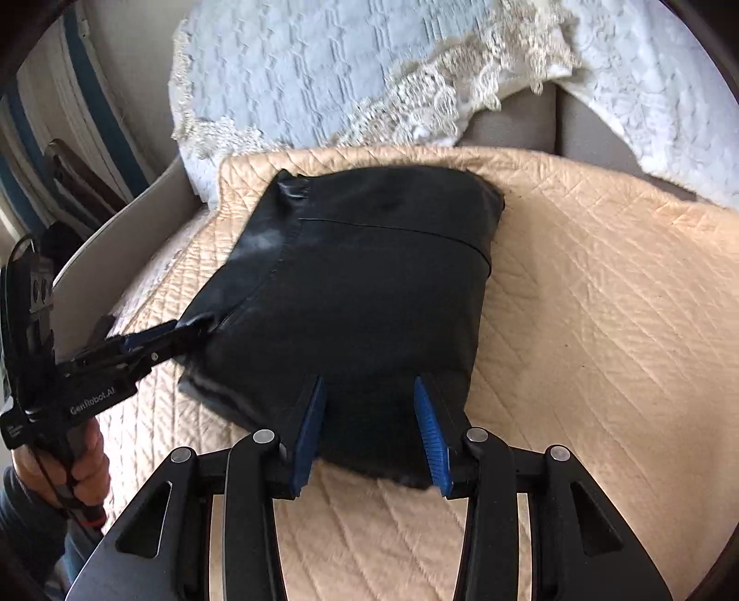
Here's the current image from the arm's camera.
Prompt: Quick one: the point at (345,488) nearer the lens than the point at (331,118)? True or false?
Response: True

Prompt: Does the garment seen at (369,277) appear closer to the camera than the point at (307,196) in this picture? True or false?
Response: True

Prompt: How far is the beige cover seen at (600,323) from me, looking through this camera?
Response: 17.3 centimeters

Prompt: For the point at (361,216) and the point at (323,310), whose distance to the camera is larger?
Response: The point at (361,216)

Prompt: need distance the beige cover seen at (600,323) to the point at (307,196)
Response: 26.7 centimeters

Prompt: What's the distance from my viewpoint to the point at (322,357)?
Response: 15.0 centimeters

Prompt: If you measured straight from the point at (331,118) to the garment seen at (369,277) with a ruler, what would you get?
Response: 29.0 centimeters

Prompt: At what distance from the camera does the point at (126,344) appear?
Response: 15.8 centimeters

